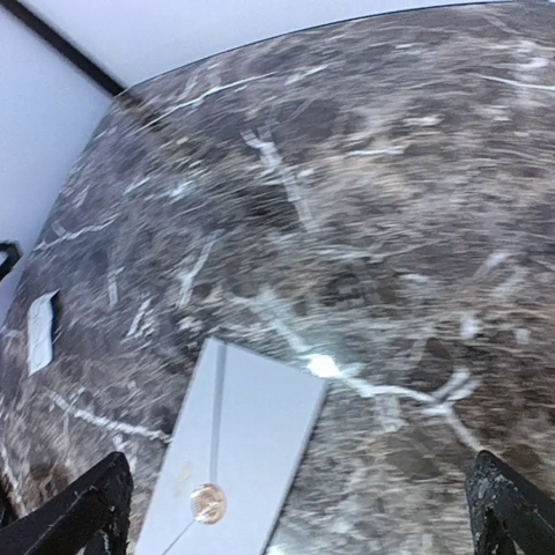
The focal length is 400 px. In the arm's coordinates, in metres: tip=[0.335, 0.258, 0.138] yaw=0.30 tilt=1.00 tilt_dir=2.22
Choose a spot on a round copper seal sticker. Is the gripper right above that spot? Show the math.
Round copper seal sticker: at (207, 500)
Where the gripper would land: (411, 465)
Offset right in the picture ≈ -0.146 m
Offset up in the picture ≈ -0.025 m
Picture right, in the arm's axes = (cos(yaw), sin(yaw)) = (cos(0.30), sin(0.30)) = (0.955, 0.296)
Picture up, in the arm's axes = (-sin(yaw), cos(yaw)) = (-0.296, 0.955)
Move = offset right * picture right + offset up * picture up = -0.146 * (0.955, 0.296) + (-0.025) * (-0.296, 0.955) = (-0.132, -0.067) m
New position = tip + move = (0.335, 0.258) + (-0.132, -0.067) = (0.203, 0.191) m
Distance to move = sqrt((-0.132)^2 + (-0.067)^2) = 0.148 m
Lined up (within 0.02 m)? 0.148 >= 0.02, so no
